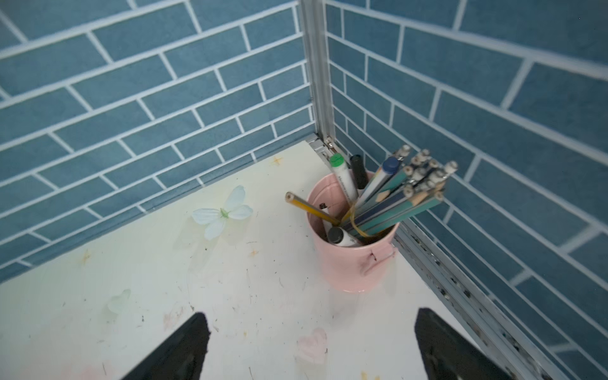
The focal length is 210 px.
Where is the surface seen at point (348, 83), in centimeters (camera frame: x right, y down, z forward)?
(7.2, -18.4, 37.0)

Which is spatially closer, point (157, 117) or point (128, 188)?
point (157, 117)

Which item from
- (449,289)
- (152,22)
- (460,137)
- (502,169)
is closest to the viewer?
(502,169)

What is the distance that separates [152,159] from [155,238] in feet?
0.46

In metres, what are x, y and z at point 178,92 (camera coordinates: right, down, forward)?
(-0.218, -0.166, 0.361)

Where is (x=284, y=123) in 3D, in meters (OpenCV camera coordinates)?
(-0.052, -0.154, 0.482)

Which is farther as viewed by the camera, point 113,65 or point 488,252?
point 113,65

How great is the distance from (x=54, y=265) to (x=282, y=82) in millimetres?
531

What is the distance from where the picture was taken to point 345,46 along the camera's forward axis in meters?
0.34

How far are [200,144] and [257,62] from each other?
18.4cm

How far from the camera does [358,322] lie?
0.26 m

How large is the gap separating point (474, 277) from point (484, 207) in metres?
0.11

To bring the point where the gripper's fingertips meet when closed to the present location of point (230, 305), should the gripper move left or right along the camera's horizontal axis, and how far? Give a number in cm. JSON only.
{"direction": "left", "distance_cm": 10.6}

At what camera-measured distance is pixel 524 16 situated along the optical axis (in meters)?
0.14

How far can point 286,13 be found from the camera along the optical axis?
0.36 metres

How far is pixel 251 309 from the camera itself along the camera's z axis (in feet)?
0.94

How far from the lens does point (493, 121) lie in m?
0.18

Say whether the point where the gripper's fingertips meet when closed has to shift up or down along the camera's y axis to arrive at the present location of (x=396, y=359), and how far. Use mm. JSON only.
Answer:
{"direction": "down", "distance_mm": 112}

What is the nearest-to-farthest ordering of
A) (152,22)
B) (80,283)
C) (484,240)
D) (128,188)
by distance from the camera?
(484,240) < (152,22) < (80,283) < (128,188)

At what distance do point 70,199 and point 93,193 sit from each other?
0.04m

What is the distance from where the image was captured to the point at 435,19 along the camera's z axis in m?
0.20

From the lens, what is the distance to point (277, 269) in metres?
0.31

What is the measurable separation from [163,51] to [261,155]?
244 millimetres

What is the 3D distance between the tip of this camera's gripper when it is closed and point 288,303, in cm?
20.6

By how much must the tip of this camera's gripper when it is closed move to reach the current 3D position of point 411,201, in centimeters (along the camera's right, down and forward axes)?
(7.1, -4.8, 5.2)

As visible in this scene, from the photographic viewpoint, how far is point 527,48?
0.479 feet
